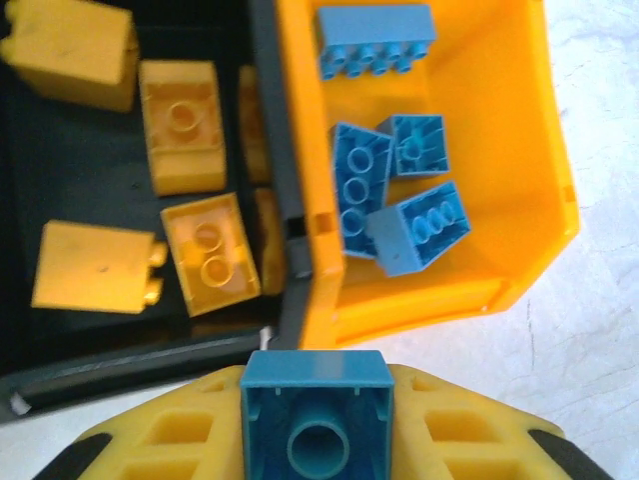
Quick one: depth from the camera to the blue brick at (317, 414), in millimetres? 76 millimetres.
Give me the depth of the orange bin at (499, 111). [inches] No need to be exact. 7 inches.
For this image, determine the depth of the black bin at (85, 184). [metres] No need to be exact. 0.18 metres.
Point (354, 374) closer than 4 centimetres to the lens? Nope.
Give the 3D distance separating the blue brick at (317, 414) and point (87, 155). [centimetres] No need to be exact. 17 centimetres.
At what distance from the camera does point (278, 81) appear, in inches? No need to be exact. 5 inches.
